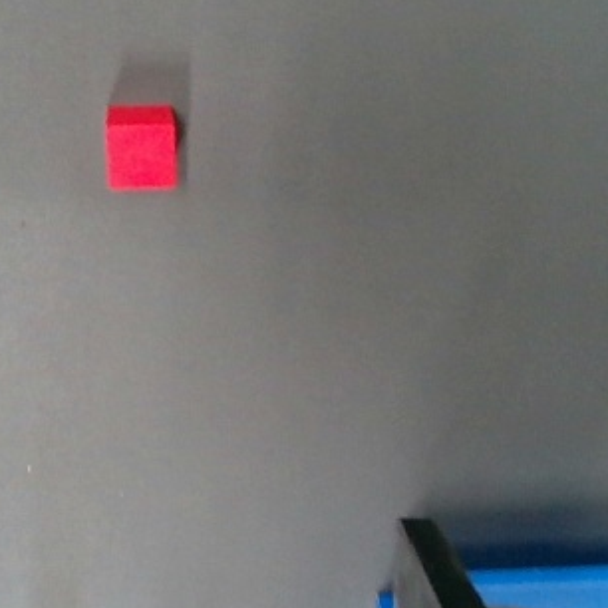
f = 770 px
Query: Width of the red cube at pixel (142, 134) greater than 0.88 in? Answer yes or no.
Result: yes
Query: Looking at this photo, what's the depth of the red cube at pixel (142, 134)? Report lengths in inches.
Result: 15.7 in from the camera.
